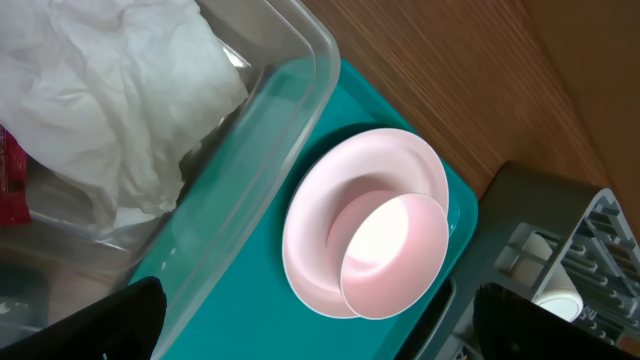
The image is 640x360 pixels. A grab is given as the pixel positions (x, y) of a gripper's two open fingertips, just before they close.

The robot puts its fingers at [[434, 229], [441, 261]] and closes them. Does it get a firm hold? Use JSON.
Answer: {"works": false, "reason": "finger_hits_object"}

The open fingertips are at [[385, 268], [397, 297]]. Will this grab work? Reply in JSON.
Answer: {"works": true}

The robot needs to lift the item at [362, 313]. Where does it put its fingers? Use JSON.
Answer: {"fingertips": [[399, 227], [428, 173]]}

